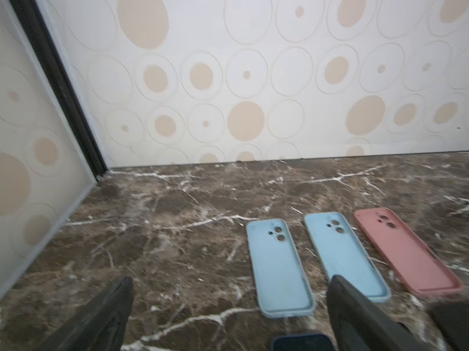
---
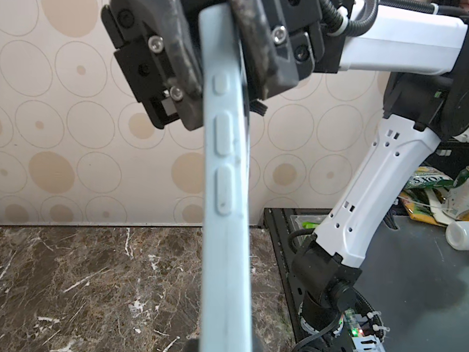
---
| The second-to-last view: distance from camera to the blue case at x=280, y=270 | 12 inches |
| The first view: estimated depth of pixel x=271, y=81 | 20 inches |
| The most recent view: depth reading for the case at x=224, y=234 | 3 inches |
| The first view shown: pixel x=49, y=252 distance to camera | 13 inches |
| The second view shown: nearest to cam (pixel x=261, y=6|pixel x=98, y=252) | pixel x=261, y=6 |
